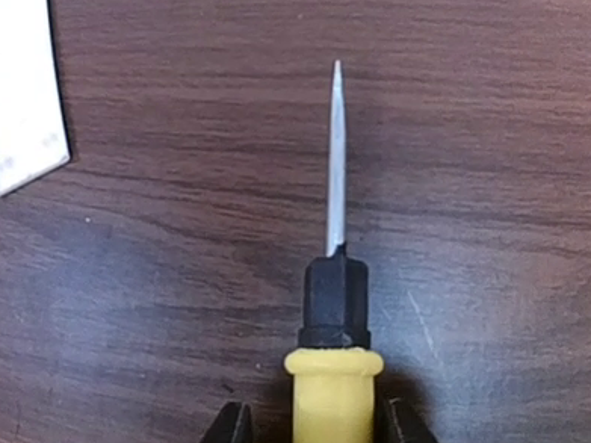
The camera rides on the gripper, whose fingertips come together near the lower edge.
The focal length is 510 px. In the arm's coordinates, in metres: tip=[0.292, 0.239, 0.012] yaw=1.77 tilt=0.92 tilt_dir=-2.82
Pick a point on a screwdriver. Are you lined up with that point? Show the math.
Screwdriver: at (333, 366)
Going straight down, the gripper lands at: (316, 425)
Error right in the image ≈ 0.005 m
Error up in the image ≈ 0.011 m
Image right, in the arm's axes = (cos(yaw), sin(yaw)) = (cos(1.77), sin(1.77)) = (-0.198, 0.980)
Image up, in the arm's axes = (-sin(yaw), cos(yaw)) = (-0.980, -0.198)
Move = error right * image right + error up * image up = 0.005 * (-0.198, 0.980) + 0.011 * (-0.980, -0.198) = (-0.012, 0.003) m
Goal = tip + move = (0.292, 0.239) + (-0.012, 0.003) = (0.280, 0.242) m
Length of the move = sqrt((-0.012)^2 + 0.003^2) = 0.012 m
Lined up (within 0.02 m)? 0.012 < 0.02, so yes
